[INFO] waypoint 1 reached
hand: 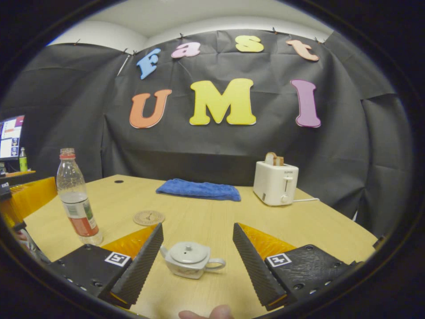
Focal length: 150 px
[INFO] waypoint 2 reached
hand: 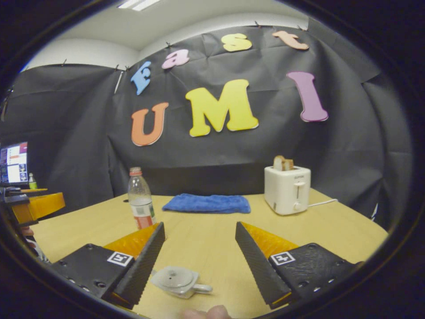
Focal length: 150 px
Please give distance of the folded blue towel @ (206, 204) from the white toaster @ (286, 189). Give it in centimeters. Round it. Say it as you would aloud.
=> thirty-two centimetres
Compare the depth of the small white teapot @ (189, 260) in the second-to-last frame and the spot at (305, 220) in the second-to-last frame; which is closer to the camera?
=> the small white teapot @ (189, 260) in the second-to-last frame
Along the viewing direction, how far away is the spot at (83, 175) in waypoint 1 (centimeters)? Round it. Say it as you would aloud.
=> sixty-eight centimetres
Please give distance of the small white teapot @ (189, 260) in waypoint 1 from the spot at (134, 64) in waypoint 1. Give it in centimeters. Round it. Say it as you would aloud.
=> one hundred forty-seven centimetres
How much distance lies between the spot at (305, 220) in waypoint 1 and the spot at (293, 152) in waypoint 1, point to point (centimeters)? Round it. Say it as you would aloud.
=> forty-one centimetres
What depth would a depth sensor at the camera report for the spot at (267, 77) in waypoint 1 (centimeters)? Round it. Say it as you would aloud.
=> sixty-three centimetres
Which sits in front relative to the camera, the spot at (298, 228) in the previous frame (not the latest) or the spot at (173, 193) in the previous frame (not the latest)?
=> the spot at (298, 228) in the previous frame (not the latest)
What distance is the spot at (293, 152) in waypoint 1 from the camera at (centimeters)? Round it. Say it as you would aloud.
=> sixty-four centimetres
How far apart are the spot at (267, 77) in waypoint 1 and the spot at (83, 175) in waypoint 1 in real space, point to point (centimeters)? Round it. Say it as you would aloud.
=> one hundred thirty-eight centimetres
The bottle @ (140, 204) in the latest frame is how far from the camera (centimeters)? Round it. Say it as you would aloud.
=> twenty-nine centimetres
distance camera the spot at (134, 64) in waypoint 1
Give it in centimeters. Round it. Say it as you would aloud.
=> eighty-three centimetres
